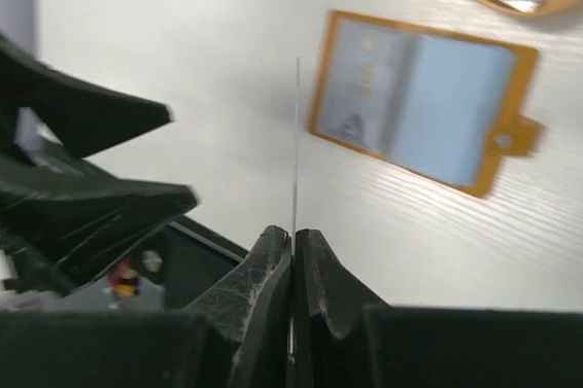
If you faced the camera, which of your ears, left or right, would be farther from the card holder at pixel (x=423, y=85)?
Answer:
right
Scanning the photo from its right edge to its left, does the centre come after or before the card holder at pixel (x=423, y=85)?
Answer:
after
